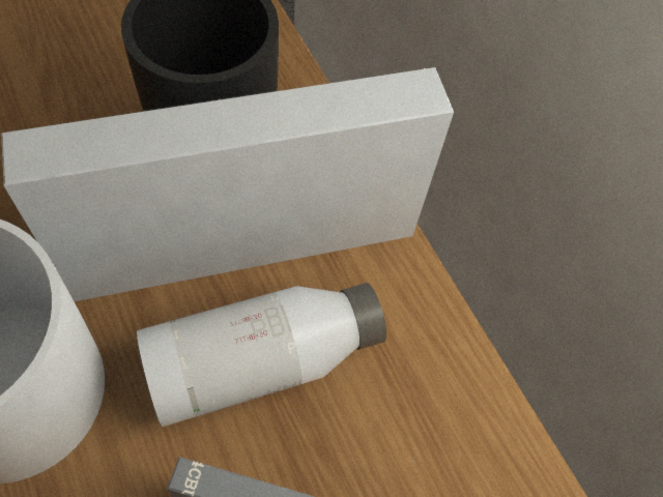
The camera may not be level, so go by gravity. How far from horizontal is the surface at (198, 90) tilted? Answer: approx. 90°
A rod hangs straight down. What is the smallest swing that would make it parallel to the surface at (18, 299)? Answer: approx. 2°
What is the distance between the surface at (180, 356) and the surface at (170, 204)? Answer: approx. 66 millimeters
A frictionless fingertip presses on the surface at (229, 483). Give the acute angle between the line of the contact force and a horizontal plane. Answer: approx. 90°
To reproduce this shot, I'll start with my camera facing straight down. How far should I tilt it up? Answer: approx. 29°
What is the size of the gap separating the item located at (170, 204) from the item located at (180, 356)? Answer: approx. 28 millimeters
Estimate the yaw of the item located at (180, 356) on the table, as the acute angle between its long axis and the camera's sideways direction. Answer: approx. 19°
